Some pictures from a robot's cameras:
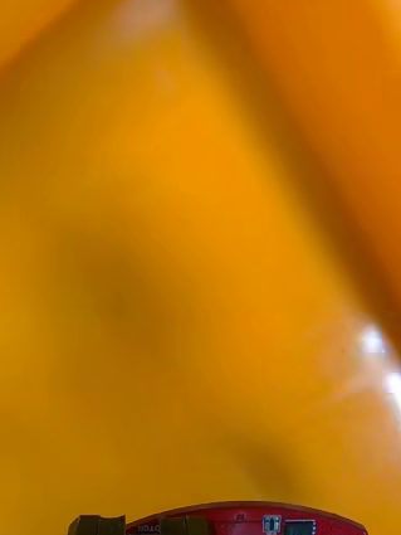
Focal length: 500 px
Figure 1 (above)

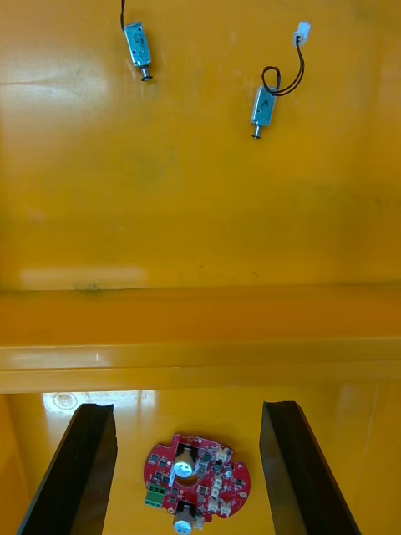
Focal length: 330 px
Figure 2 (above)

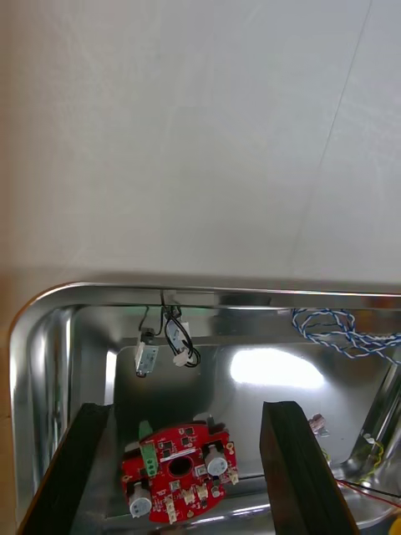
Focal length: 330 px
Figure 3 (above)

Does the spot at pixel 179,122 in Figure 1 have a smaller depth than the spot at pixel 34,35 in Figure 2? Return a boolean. true
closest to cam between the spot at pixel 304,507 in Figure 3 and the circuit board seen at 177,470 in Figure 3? the spot at pixel 304,507 in Figure 3
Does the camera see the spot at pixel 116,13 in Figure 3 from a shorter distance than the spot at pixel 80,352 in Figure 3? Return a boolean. true
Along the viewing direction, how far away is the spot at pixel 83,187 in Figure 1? approximately 14.4 centimeters
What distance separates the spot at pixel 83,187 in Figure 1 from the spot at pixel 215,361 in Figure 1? approximately 7.3 centimeters
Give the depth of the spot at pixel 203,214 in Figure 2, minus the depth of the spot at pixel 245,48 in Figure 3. 4.9 centimeters
